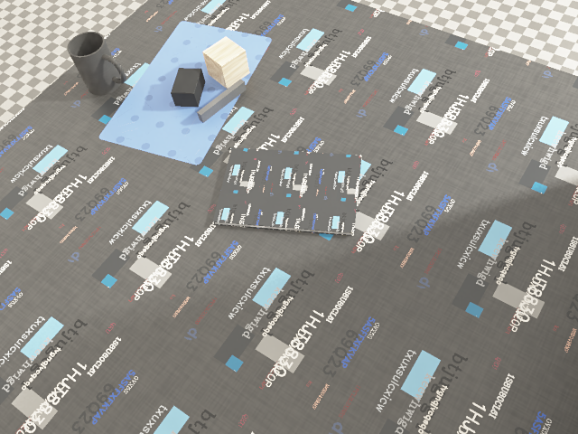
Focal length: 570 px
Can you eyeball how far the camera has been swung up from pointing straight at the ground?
33 degrees
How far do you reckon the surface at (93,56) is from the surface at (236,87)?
25.9 centimetres
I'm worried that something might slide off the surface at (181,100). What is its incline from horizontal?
90 degrees
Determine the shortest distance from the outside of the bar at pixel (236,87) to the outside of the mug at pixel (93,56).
15.9 centimetres
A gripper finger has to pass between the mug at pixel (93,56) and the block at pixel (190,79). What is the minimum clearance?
9.3 centimetres
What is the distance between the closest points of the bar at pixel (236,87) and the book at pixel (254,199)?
8.9 centimetres
